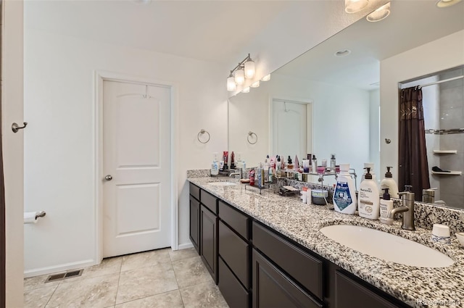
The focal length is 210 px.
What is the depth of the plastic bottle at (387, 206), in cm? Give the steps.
Edges: (386, 187), (386, 223)
Actual size ≈ 16.4 cm
Apparent size = 223 - 187 = 36 px
Depth = focal length * actual size / apparent size = 210 * 16.4 / 36 = 95.7 cm
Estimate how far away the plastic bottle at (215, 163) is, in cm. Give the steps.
Edges: (214, 152), (214, 175)
Actual size ≈ 28.9 cm
Apparent size = 175 - 152 = 23 px
Depth = focal length * actual size / apparent size = 210 * 28.9 / 23 = 263.9 cm
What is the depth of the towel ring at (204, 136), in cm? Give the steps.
Edges: (203, 129), (203, 144)
Actual size ≈ 19.2 cm
Apparent size = 144 - 129 = 15 px
Depth = focal length * actual size / apparent size = 210 * 19.2 / 15 = 268.8 cm
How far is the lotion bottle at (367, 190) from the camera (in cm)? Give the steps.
Edges: (368, 167), (368, 219)
Actual size ≈ 25.4 cm
Apparent size = 219 - 167 = 52 px
Depth = focal length * actual size / apparent size = 210 * 25.4 / 52 = 102.6 cm
